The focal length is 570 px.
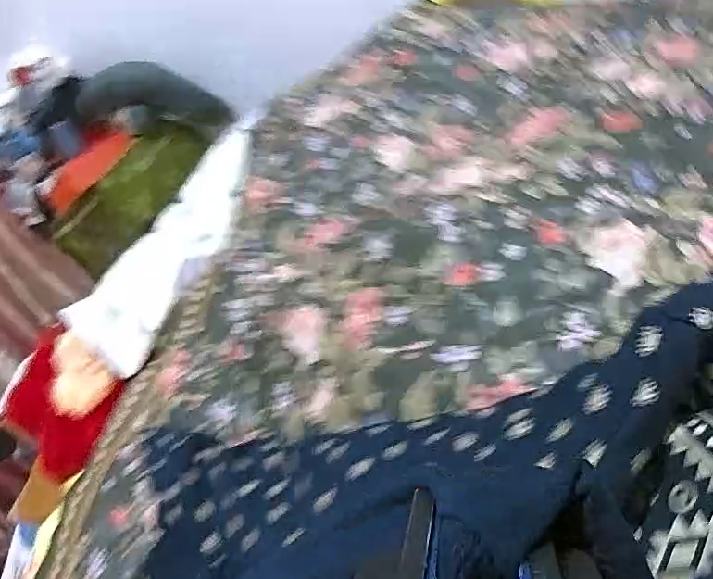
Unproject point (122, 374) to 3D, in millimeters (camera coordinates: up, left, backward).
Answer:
(-100, 304, -683)

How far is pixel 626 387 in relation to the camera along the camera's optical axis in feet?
0.660

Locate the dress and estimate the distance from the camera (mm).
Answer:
(375, 471), 289 mm

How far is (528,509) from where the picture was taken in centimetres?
9.9

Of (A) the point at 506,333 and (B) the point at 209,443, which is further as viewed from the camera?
(B) the point at 209,443

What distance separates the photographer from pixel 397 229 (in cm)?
44.1

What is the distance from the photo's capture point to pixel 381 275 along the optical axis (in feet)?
1.413

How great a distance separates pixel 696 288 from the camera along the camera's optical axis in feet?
0.676

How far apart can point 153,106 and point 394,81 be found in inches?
48.46

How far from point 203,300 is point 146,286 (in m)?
0.151

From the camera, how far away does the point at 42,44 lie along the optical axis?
174.2cm

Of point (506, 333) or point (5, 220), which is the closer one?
point (506, 333)

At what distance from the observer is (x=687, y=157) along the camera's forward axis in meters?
0.340

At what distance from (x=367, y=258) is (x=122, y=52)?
5.601 ft

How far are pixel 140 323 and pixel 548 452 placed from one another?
637mm

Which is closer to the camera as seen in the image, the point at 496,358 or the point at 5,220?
the point at 496,358

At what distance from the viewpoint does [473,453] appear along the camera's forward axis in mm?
256

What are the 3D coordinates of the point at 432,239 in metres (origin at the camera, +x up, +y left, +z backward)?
(0.036, -0.054, -0.403)
